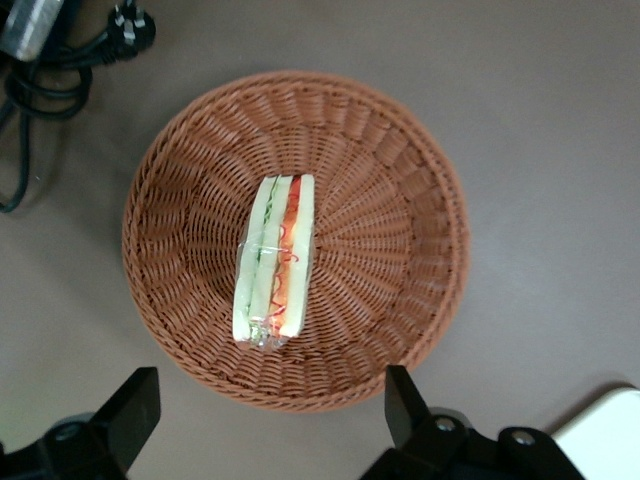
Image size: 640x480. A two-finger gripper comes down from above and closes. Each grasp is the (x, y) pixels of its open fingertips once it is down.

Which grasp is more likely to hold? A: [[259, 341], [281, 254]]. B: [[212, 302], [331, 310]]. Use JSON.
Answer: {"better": "B", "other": "slips"}

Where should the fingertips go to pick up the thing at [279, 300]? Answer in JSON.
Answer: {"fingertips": [[225, 292], [317, 291]]}

